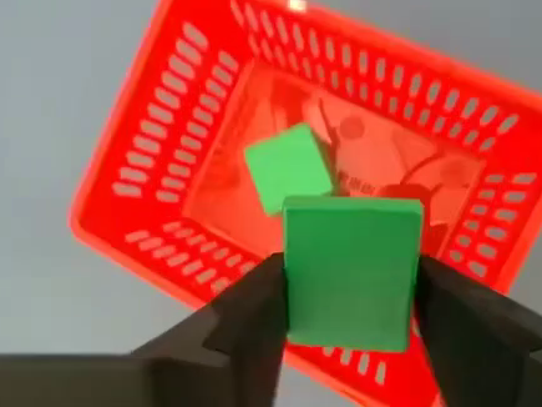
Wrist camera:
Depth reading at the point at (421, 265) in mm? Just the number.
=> 94
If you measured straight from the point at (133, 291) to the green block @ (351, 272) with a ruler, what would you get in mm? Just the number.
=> 156
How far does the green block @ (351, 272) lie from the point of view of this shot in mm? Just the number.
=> 92
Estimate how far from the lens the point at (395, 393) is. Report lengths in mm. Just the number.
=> 130
